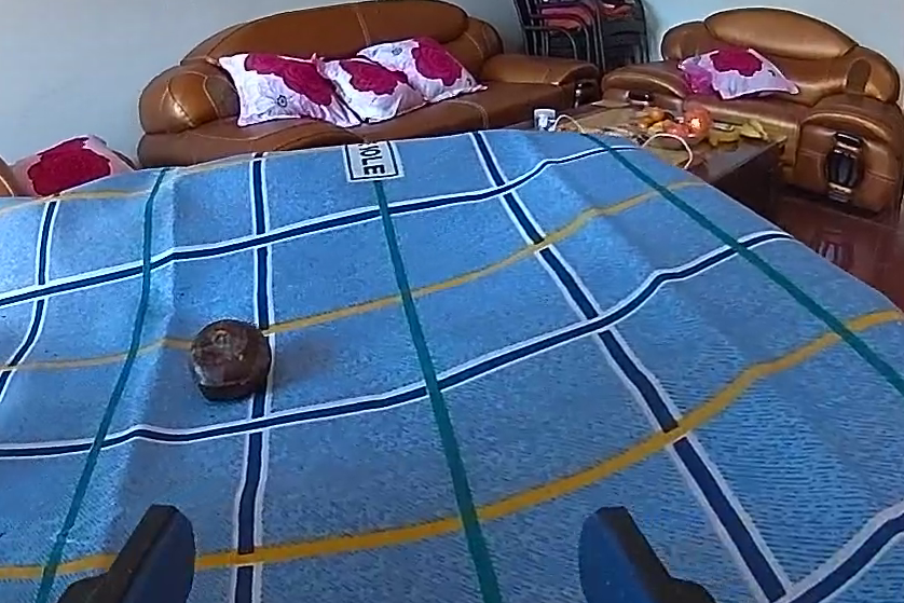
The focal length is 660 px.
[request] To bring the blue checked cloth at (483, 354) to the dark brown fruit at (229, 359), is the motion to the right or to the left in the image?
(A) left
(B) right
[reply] A
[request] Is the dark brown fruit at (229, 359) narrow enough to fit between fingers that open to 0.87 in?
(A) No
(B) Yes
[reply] A
